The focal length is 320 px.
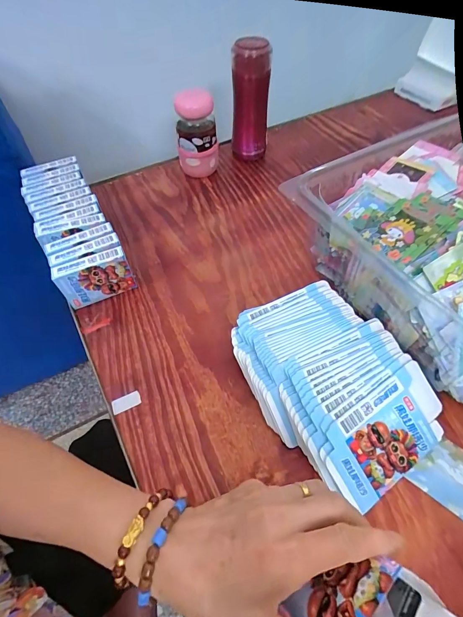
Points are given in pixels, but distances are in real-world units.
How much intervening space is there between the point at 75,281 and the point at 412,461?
1.439 feet

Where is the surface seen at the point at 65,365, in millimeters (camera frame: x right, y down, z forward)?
(-541, 185, 1052)

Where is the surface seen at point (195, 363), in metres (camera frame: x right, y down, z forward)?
(-0.045, 0.068, 0.402)

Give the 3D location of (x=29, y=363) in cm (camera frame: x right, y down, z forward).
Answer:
(-61.7, 16.9, 98.7)

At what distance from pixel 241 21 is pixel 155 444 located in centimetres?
61.0

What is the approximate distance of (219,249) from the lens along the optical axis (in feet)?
1.704

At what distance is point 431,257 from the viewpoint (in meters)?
0.340

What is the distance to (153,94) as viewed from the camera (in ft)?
1.809

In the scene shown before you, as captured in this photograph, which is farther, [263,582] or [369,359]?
[369,359]

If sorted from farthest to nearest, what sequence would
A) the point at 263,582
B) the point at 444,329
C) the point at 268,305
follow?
1. the point at 268,305
2. the point at 444,329
3. the point at 263,582

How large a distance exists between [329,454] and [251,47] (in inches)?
23.71

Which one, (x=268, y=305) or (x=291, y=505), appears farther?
(x=268, y=305)

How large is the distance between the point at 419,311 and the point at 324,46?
0.784 metres

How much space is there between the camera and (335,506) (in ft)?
0.704

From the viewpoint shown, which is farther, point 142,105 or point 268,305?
point 142,105

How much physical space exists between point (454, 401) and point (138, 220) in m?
0.530

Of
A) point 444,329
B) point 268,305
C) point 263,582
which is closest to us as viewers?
point 263,582

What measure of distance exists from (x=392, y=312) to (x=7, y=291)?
87.2 centimetres

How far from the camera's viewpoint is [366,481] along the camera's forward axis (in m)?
0.311

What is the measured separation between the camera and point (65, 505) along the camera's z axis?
24.2cm

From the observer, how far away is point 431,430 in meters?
0.340

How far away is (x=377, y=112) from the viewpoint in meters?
0.763

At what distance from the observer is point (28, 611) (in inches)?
8.88
